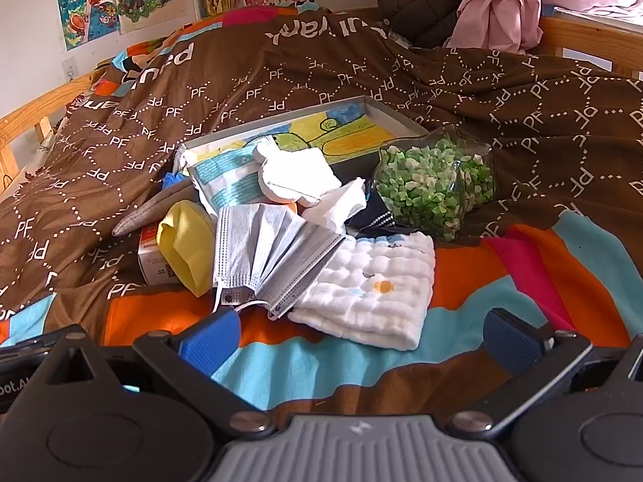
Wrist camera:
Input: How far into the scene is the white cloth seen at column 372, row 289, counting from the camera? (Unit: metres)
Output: 0.300m or so.
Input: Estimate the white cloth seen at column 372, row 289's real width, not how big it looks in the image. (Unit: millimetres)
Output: About 89mm across.
